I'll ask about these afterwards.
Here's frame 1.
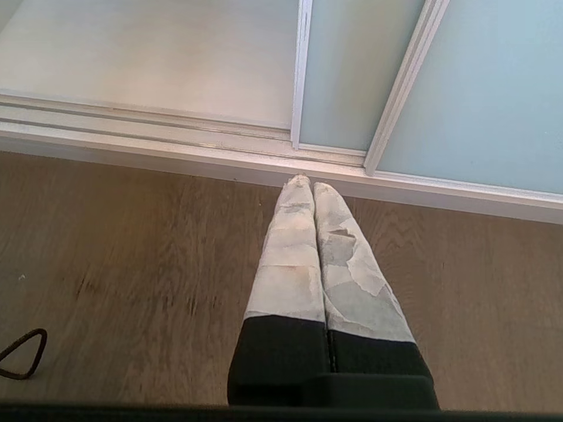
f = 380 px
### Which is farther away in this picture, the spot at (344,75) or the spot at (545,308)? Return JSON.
{"result": "spot at (545,308)"}

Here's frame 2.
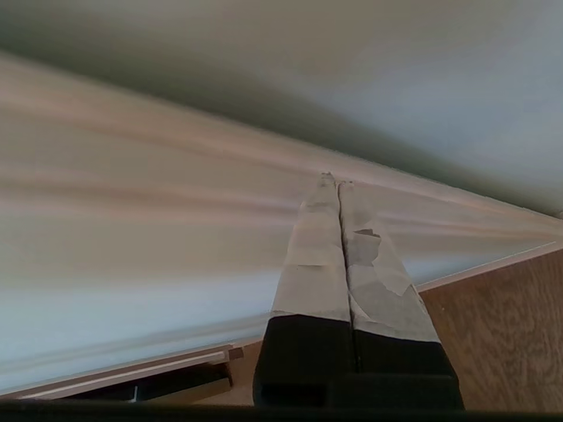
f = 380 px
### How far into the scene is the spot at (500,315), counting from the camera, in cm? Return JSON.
{"result_cm": 75.2}

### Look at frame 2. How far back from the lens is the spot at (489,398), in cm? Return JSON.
{"result_cm": 75.1}

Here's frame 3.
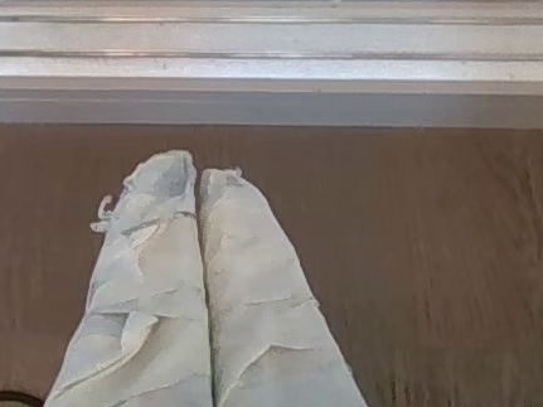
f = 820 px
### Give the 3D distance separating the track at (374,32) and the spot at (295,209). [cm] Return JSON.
{"result_cm": 18.7}

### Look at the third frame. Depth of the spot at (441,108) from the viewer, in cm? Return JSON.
{"result_cm": 84.5}

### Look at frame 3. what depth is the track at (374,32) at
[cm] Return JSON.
{"result_cm": 82.3}

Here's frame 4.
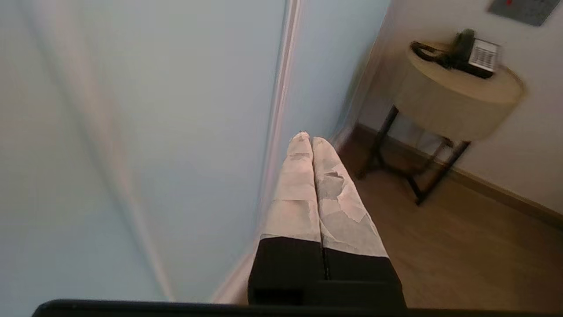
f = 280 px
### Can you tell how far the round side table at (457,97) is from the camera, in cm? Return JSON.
{"result_cm": 87.8}

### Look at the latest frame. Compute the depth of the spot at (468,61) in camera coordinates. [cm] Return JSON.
{"result_cm": 97.1}

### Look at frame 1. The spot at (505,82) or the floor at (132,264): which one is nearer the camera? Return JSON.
{"result": "spot at (505,82)"}

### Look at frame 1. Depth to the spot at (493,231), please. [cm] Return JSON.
{"result_cm": 80.7}

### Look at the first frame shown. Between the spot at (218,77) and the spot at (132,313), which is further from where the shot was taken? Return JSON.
{"result": "spot at (218,77)"}

